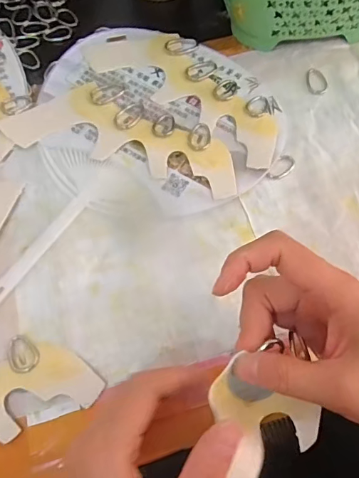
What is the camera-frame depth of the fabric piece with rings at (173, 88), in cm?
41.2
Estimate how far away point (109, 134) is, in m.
0.384
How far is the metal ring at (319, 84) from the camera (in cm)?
42.1
